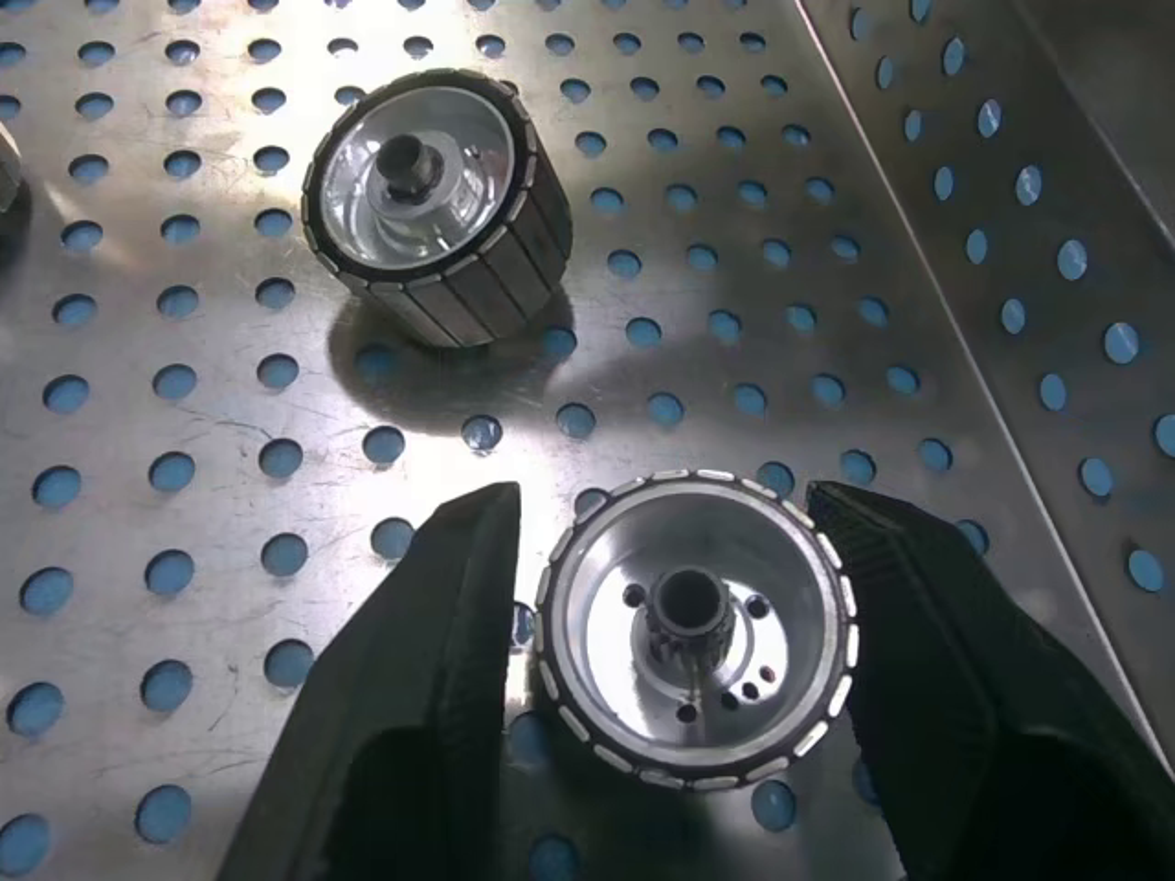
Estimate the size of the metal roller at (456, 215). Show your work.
Real size ≈ 4.7 cm
Endpoints: (349, 109), (544, 303)
Size in pixels = √((544 - 349)² + (303 - 109)²) = 275 px
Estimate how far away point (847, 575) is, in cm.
9.5
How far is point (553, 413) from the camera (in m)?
0.132
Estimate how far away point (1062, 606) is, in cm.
12.2
